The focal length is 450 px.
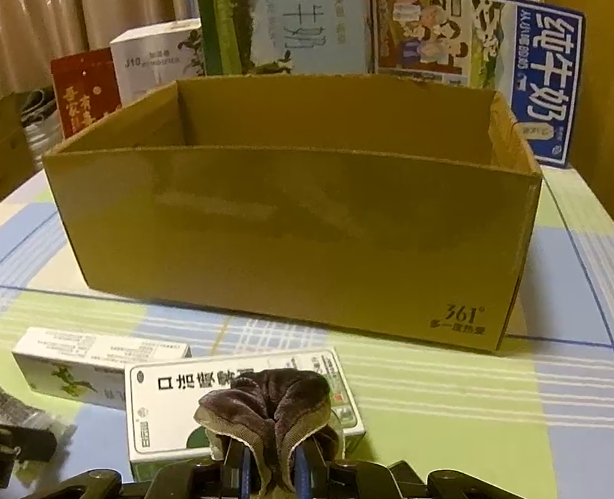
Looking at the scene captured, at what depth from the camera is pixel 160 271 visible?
0.330 m

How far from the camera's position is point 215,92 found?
1.516 ft

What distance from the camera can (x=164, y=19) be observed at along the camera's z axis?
4.518 feet

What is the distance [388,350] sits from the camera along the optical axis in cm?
29.8

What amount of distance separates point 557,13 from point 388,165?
1.461ft

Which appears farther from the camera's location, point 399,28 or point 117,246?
point 399,28

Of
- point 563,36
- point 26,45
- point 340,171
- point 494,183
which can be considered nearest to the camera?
point 494,183

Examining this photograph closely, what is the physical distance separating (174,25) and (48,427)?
1.730ft

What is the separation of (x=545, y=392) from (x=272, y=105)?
36.1 cm

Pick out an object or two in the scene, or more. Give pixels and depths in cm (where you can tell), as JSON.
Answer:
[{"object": "green-and-white medicine carton", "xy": [163, 417], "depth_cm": 19.4}, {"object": "bunched dark velvet cloth scrap", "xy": [265, 406]}]

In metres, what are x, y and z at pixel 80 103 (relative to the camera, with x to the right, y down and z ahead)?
(-0.329, -0.232, 0.605)

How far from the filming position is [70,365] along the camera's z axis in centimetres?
24.7

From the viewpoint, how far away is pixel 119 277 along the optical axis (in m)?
0.349

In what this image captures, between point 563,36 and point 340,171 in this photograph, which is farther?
point 563,36

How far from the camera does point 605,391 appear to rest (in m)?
0.255

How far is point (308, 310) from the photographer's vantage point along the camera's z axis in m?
0.312

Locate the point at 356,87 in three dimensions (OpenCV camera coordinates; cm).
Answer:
(4.9, -15.8, 42.5)

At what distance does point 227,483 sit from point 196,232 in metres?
0.232
